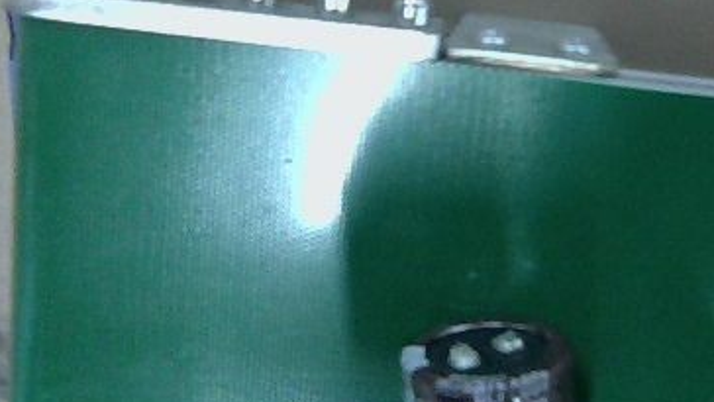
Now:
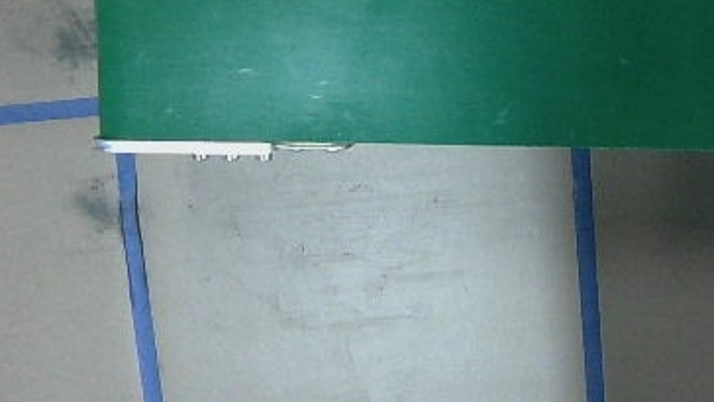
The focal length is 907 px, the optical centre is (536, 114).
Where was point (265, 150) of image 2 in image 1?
out of view
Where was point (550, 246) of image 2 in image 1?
out of view
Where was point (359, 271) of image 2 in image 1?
out of view
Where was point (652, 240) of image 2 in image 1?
out of view
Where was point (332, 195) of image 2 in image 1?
out of view
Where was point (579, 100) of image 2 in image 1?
out of view
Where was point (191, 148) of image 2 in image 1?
out of view
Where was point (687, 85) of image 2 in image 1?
out of view
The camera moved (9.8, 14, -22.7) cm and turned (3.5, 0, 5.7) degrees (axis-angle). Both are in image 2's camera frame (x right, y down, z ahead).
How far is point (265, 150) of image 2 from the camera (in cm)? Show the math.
In image 1: out of view, so can't triangulate
Depth: about 41.0 cm
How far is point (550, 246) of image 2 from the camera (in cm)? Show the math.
In image 1: out of view, so can't triangulate
Depth: about 49.0 cm
